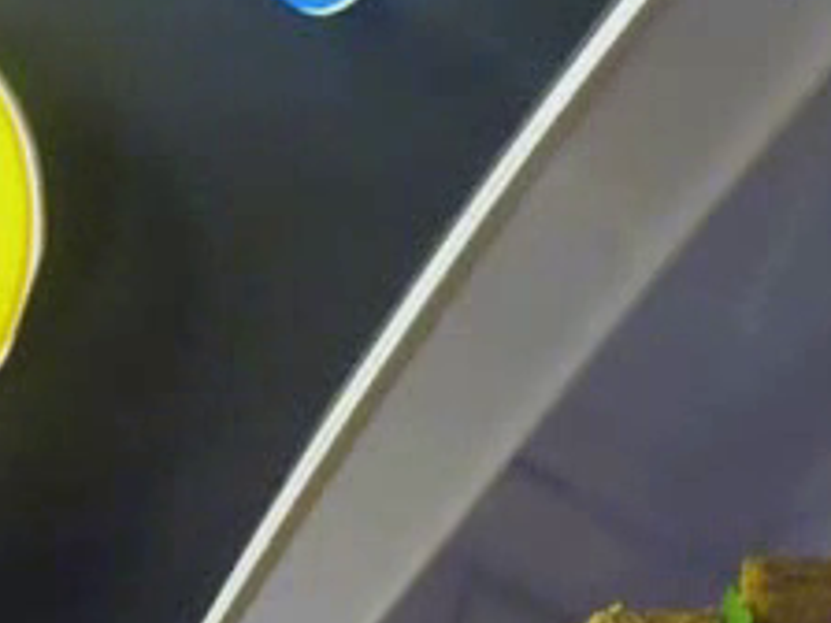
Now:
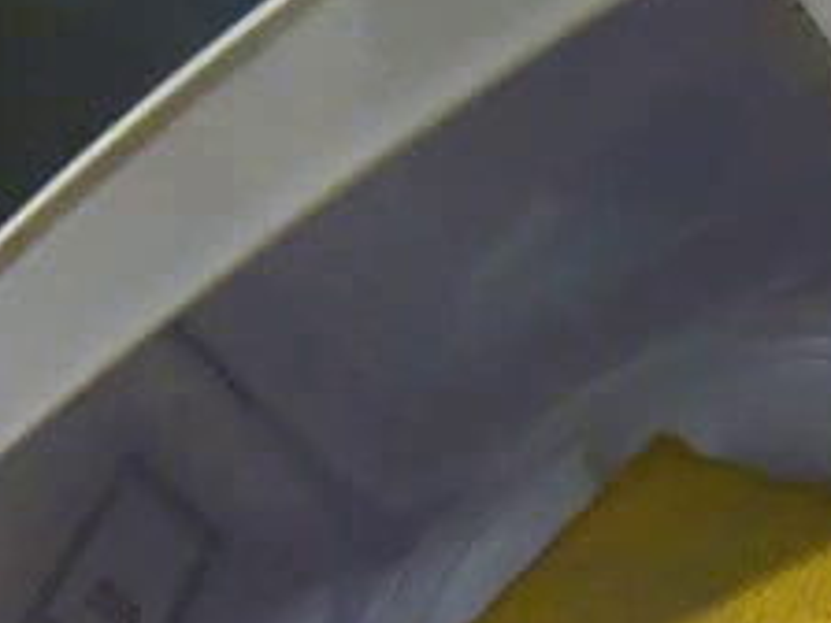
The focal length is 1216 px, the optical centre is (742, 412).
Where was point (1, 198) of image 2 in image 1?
[289, 349]
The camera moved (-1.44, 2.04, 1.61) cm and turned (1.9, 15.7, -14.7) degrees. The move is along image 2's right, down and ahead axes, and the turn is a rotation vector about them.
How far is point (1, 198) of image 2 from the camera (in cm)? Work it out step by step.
Same point in image 1: (289, 349)
Lens distortion: too large to triangulate
Depth ≈ 49.5 cm
